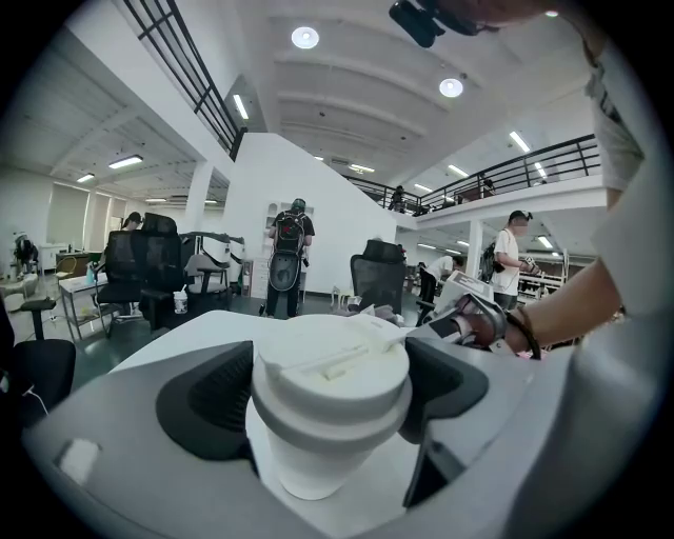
The spot at [430, 239] — depth? Reply in plain English.
The depth at the spot at [430, 239] is 669 cm.
Estimate the camera's range to the spot at [212, 148]. Reply in plain English.
Judging by eye, the spot at [212, 148] is 200 cm from the camera.
Find the depth of the spot at [241, 243]. Reply in plain English.
In this image, the depth of the spot at [241, 243] is roughly 280 cm.
Between the spot at [449, 216] and the spot at [324, 214], which is at greater depth? Reply in plain English.
As for the spot at [449, 216] and the spot at [324, 214], the farther away is the spot at [449, 216].
